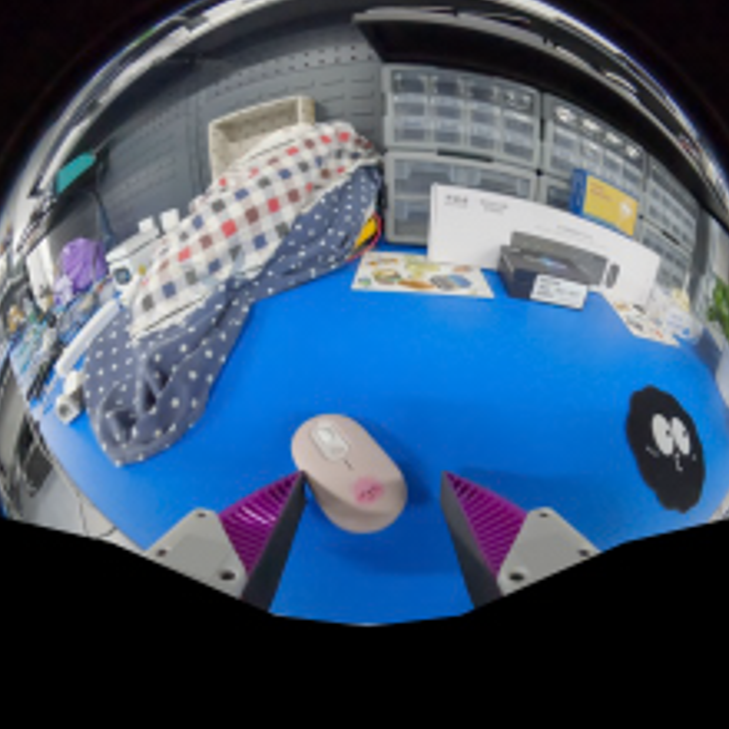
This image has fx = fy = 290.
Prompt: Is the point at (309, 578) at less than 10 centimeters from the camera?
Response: No.

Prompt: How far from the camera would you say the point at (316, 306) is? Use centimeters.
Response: 38.7

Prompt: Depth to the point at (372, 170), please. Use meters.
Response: 0.448

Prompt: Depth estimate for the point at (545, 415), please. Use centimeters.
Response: 23.8

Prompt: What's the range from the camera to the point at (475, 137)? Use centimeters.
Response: 36.1

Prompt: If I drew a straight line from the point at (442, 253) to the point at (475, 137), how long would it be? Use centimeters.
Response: 24.0

